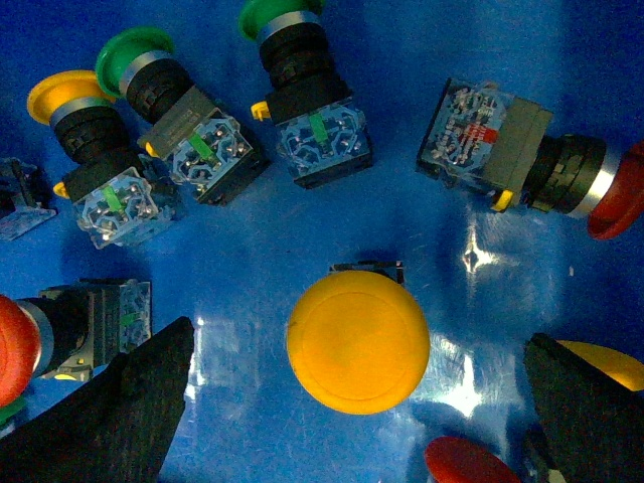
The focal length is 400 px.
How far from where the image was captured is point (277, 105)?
147mm

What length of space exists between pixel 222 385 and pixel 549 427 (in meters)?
0.135

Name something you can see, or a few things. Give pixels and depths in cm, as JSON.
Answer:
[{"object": "red button", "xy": [614, 192], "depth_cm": 12.9}]

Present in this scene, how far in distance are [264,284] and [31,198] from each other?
0.120 meters

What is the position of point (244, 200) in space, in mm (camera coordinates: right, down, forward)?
(-36, -21, 184)

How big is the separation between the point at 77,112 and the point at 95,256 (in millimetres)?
70

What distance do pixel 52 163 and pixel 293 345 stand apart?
0.183m

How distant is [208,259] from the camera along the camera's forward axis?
186 mm

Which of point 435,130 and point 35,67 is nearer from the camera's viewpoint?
point 435,130

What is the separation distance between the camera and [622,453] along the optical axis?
0.237 ft

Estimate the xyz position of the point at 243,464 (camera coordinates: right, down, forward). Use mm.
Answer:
(-35, 96, 177)

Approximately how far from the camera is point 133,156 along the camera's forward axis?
17.0 cm

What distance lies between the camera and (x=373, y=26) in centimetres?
17.6

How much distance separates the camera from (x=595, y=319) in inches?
6.15

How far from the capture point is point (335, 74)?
0.148 m

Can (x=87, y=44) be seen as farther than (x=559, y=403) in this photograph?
Yes

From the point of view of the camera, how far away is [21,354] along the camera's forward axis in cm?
12.1
